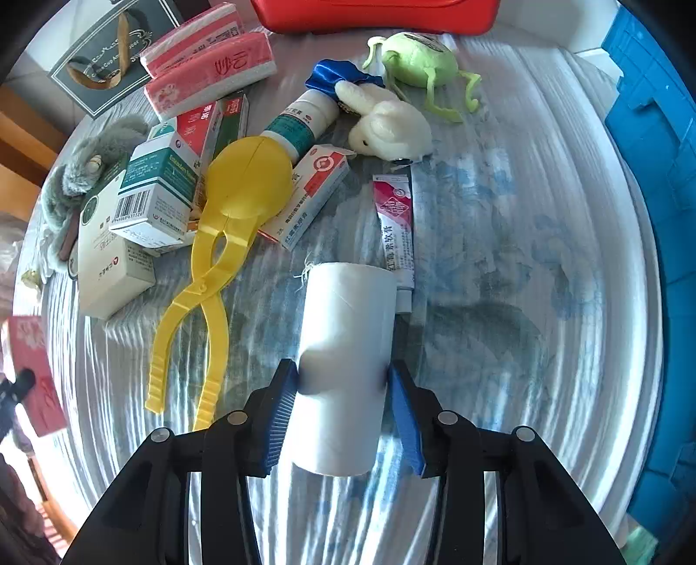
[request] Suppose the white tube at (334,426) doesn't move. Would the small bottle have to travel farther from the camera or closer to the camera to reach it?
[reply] Closer.
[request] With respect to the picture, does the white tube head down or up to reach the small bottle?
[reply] Up.
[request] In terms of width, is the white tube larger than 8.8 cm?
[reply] Nope.
